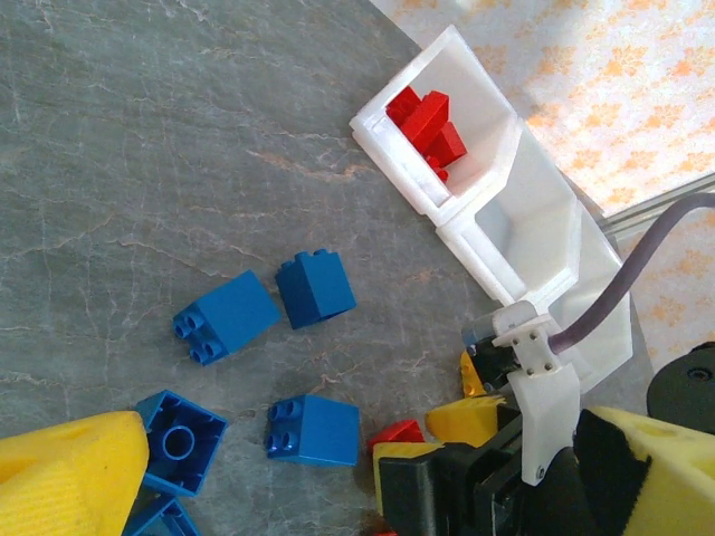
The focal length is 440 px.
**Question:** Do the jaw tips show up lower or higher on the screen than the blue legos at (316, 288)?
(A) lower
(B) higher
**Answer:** A

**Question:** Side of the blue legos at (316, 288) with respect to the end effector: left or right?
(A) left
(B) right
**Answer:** A

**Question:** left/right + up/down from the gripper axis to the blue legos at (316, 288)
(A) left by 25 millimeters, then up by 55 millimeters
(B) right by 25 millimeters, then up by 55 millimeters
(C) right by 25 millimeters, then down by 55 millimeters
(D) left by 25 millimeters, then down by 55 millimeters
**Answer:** D

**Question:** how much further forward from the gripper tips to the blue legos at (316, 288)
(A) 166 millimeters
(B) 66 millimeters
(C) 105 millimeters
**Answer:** A

